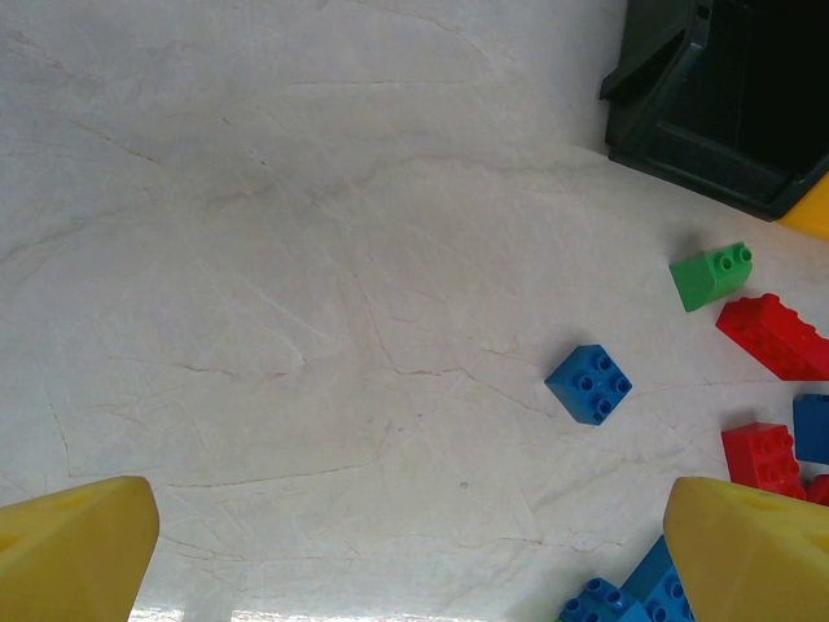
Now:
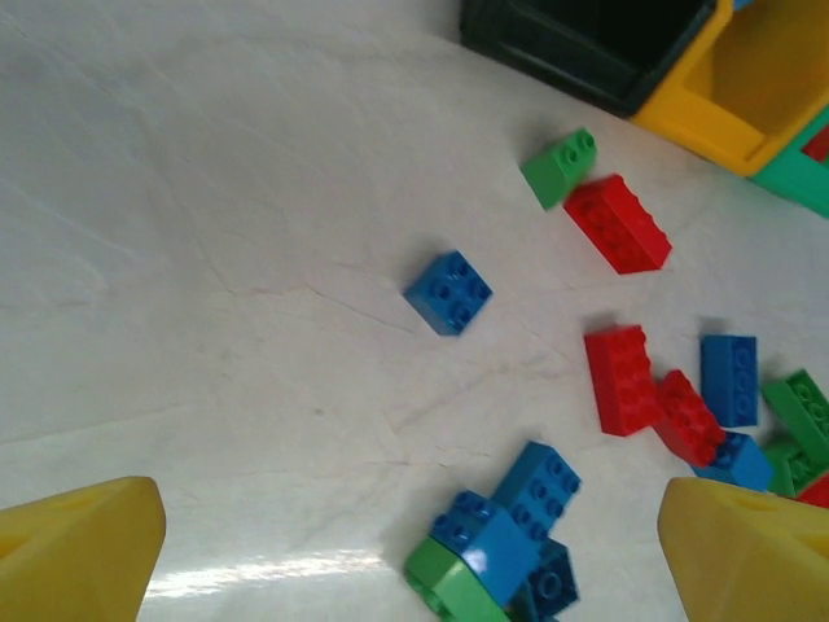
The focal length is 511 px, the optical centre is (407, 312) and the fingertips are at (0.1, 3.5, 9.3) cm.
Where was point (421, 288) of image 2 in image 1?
[563, 377]
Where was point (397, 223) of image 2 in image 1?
[542, 316]
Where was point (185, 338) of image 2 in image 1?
[359, 409]
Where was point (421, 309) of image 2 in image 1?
[561, 397]
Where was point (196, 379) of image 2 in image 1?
[364, 445]
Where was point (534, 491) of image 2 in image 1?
[669, 589]
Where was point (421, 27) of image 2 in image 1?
[570, 141]
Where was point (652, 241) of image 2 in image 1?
[817, 355]
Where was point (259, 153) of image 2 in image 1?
[428, 253]
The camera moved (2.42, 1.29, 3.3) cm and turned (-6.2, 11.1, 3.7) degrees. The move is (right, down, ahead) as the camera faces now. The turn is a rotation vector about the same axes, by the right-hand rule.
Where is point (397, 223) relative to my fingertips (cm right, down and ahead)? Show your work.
In image 1: (542, 316)
Lens distortion: small
Corrected for the turn = (542, 316) rotated by (6.2, -11.1, -3.7) degrees = (439, 256)
Parallax in x = 439 - 397 = 42 px
Pixels from centre = 439 - 407 = 32 px
Depth = (focal length * move right - pixels from centre * move ahead) / parallax = (511 * 2.42 - 32 * 3.3) / 42 = (1236.62 - 105.6) / 42 = 1131.02 / 42 = 26.9 cm
Right of the camera = (x - centre x) * depth / focal length = (397 - 407) * 26.9 / 511 = -0.5 cm
Down from the camera = (y - centre y) * depth / focal length = (223 - 312) * 26.9 / 511 = -4.7 cm
From the fingertips = (right, down, depth) - fingertips = (-0.5, -4.7, 26.9) - (0.1, 3.5, 9.3) = (-0.6, -8.2, 17.6) cm
Would the fingertips close on that exact spot? no
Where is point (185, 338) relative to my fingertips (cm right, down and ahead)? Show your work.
In image 1: (359, 409)
Lens distortion: small
Corrected for the turn = (359, 409) rotated by (6.2, -11.1, -3.7) degrees = (262, 361)
Parallax in x = 262 - 185 = 77 px
Pixels from centre = 262 - 407 = -145 px
Depth = (focal length * move right - pixels from centre * move ahead) / parallax = (511 * 2.42 - (-145) * 3.3) / 77 = (1236.62 - (-478.5)) / 77 = 1715.12 / 77 = 22.3 cm
Right of the camera = (x - centre x) * depth / focal length = (185 - 407) * 22.3 / 511 = -9.7 cm
Down from the camera = (y - centre y) * depth / focal length = (338 - 312) * 22.3 / 511 = 1.1 cm
From the fingertips = (right, down, depth) - fingertips = (-9.7, 1.1, 22.3) - (0.1, 3.5, 9.3) = (-9.8, -2.4, 13.0) cm
Would the fingertips close on that exact spot? no
